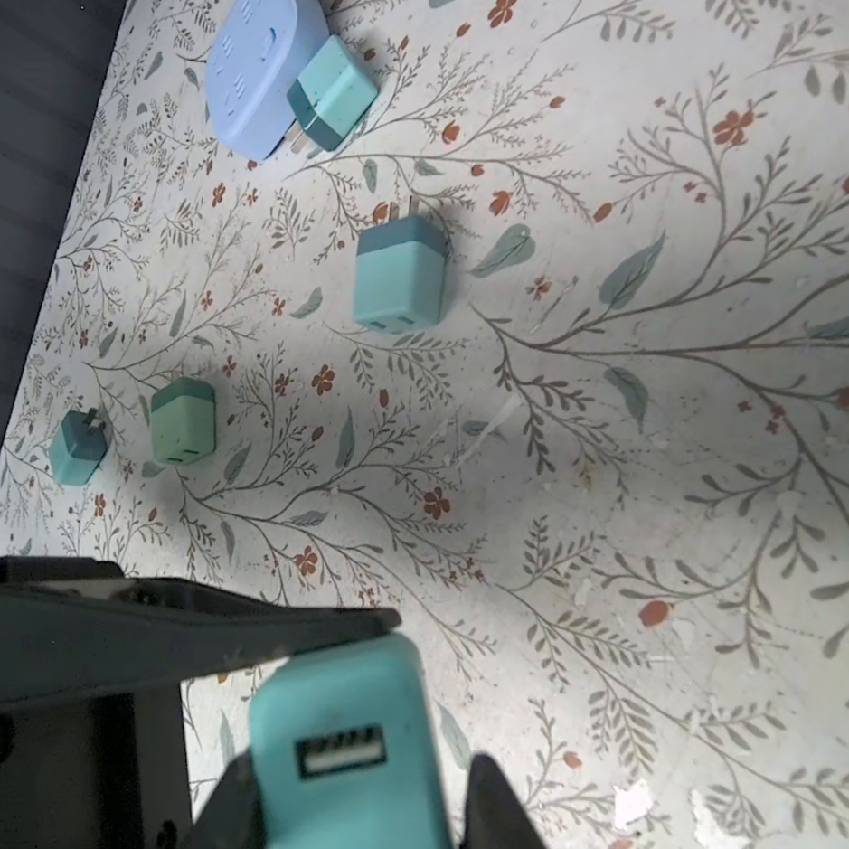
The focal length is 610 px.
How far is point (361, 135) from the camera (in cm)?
36.5
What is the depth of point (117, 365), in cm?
52.0
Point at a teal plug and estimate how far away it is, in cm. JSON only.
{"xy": [334, 89], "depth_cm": 34.8}
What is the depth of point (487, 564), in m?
0.264
